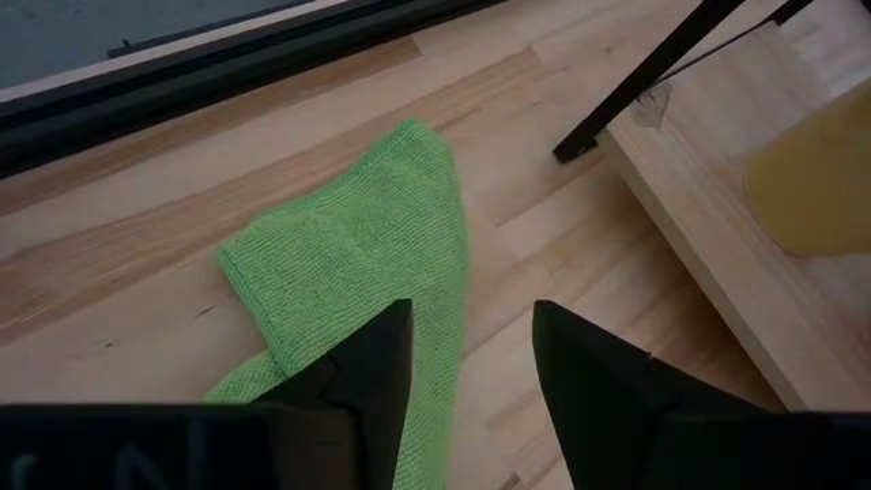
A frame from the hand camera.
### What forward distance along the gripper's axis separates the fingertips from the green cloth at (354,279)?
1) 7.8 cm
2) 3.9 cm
1)

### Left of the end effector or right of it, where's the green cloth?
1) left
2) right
1)

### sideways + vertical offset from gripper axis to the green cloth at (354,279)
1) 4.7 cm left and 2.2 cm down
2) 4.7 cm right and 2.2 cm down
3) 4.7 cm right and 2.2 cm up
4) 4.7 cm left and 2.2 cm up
1)

